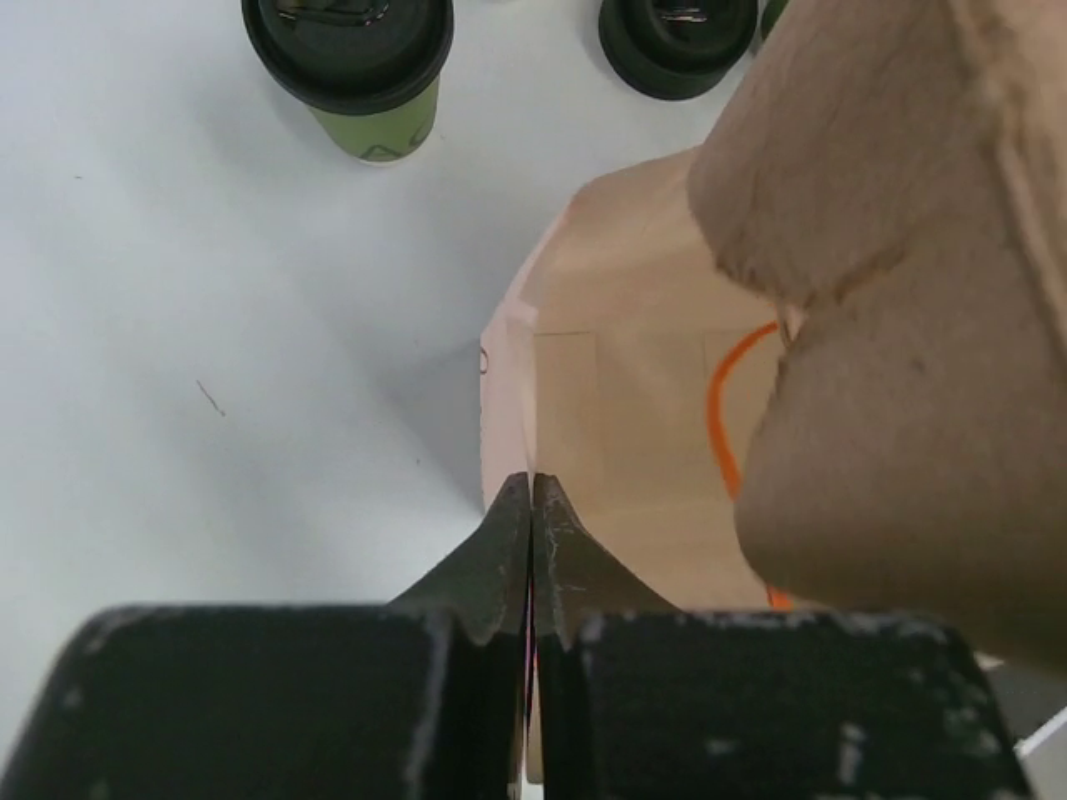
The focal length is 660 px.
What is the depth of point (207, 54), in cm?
37.9
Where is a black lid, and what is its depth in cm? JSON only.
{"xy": [672, 49], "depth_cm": 37.0}
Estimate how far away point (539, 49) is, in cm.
40.2
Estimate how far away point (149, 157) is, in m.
0.375
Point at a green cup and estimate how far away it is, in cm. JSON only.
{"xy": [360, 62], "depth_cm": 27.2}
